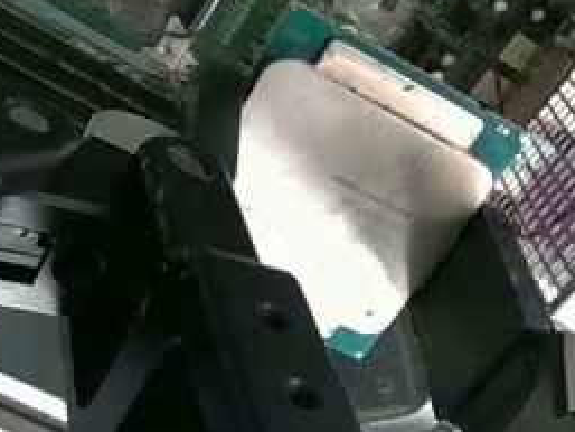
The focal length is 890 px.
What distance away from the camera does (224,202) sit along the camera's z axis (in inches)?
4.36

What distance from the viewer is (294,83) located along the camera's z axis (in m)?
0.14

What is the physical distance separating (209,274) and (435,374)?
0.212ft

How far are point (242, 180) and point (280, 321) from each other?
0.06 m

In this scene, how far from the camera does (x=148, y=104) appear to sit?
1.223ft

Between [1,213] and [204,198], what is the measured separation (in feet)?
0.08

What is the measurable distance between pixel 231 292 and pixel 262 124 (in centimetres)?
5.6

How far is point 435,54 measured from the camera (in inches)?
14.41

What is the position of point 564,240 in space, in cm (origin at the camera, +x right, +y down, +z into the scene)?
(8.5, 0.8, 27.3)

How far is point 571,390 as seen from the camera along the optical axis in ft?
0.36

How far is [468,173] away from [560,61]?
0.699ft

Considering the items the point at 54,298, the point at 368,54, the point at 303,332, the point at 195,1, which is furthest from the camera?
the point at 195,1

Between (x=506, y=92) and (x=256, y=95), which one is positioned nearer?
(x=256, y=95)

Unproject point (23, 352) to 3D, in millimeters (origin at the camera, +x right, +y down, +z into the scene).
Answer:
(-80, 42, 269)

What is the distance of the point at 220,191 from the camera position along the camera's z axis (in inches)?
4.45

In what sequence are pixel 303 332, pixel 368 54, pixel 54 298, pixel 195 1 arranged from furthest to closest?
1. pixel 195 1
2. pixel 368 54
3. pixel 54 298
4. pixel 303 332

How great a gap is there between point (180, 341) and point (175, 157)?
0.107ft

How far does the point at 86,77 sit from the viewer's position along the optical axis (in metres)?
0.37

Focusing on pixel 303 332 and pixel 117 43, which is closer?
pixel 303 332

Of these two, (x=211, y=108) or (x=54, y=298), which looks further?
(x=211, y=108)

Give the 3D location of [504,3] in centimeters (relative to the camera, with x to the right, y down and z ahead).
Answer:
(8.5, -8.3, 34.7)

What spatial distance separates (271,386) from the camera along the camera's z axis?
7.9cm

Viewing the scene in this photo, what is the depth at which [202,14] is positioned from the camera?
0.35 metres
